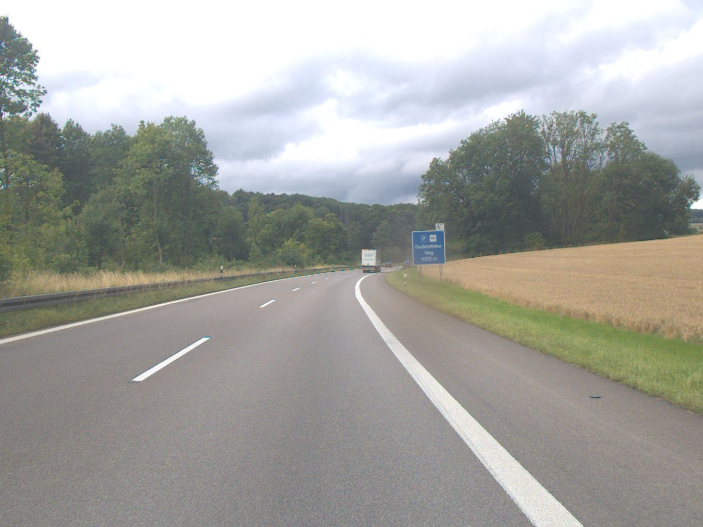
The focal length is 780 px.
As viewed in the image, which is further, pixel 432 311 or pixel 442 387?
pixel 432 311

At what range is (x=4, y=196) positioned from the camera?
191 ft

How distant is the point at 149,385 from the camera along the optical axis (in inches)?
386

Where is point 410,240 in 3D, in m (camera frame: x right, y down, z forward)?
(5.45, -1.99, 71.41)

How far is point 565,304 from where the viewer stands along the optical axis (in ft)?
115

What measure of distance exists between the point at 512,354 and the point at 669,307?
1706cm

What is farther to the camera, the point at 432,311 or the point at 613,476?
the point at 432,311

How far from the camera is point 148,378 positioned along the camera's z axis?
10.5 metres

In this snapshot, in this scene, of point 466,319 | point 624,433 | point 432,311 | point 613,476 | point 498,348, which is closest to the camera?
point 613,476

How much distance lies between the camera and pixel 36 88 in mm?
55737

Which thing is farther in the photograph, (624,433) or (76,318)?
(76,318)

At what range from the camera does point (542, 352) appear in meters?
14.3

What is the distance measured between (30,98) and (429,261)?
3628 cm

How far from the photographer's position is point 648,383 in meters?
10.0

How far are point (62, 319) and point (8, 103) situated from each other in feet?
120

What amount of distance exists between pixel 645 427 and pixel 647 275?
41.2 meters

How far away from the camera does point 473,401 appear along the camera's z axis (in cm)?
910

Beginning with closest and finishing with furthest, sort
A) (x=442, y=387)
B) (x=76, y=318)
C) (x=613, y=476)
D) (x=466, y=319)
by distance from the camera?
(x=613, y=476)
(x=442, y=387)
(x=76, y=318)
(x=466, y=319)

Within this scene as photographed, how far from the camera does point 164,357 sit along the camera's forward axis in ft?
42.4

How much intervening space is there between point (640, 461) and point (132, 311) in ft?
68.6

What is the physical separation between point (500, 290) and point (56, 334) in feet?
116

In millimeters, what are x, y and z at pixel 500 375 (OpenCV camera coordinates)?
(2139, 1536, 11192)

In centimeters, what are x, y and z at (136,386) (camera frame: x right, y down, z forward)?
(-273, 149, 978)
